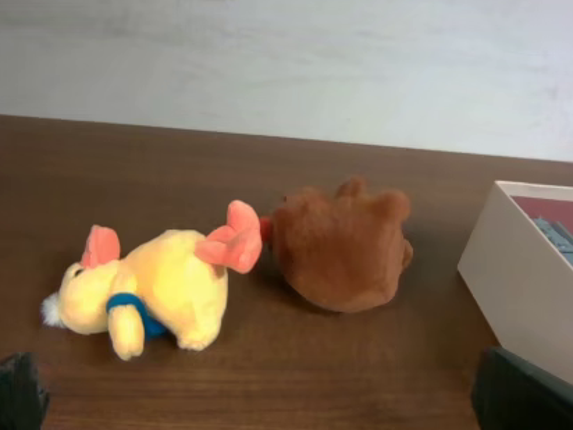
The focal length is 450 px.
1. How far is the point at (153,102) from me, looking through this camera (inches)? Roughly is fine. Write numbers in words.
twenty-four inches
2. quick check: the point at (232,258) or the point at (34,103) closer to cam?
the point at (232,258)
3. What's the distance from my viewpoint to the point at (289,25) (inches)? Roughly is fine. Write numbers in words.
twenty-two inches
4. Give the depth of the point at (363,49) relative to the camera. Report lengths in inches. Roughly is fine. Write numbers in words.
twenty-three inches
5. Need depth of the point at (377,370) from the camera. Report lengths in inches. Roughly is fine. Write numbers in words.
twelve inches
6. What's the range from the camera to the point at (84,178) (inches)? Roughly is fine. Write numbers in words.
nineteen inches
